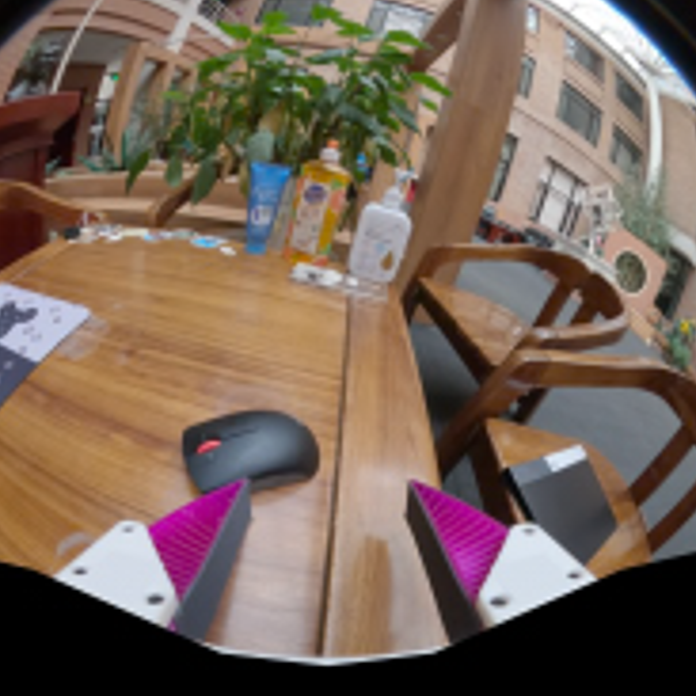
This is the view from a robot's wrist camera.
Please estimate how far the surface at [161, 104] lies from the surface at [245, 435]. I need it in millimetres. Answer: ~6440 millimetres
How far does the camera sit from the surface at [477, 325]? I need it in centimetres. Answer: ~101.0 centimetres
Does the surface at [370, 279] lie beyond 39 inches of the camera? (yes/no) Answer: no
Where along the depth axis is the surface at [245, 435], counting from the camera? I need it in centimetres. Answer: ~20.2 centimetres
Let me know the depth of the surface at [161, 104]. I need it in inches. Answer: ~150.5 inches
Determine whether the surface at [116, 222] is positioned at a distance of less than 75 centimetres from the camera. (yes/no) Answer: no
